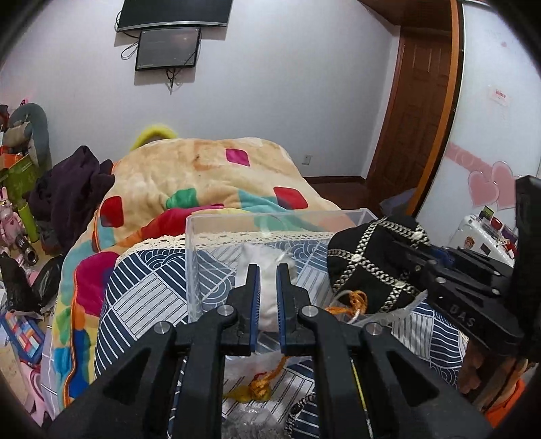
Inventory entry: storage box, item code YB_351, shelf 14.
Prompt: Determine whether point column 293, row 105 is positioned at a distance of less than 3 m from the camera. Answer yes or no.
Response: Yes

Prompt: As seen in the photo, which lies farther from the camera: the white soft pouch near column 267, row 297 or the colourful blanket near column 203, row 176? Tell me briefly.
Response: Looks like the colourful blanket.

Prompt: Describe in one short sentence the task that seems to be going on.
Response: A black quilted item with chain straps is being moved into or out of a clear box on a bed.

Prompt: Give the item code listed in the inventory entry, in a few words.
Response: YB_351

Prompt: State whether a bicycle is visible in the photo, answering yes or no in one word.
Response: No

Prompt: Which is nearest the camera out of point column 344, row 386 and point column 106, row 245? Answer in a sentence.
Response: Point column 344, row 386 is closer.

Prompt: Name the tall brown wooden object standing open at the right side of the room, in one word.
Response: Door

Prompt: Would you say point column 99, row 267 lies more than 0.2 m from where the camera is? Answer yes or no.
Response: Yes

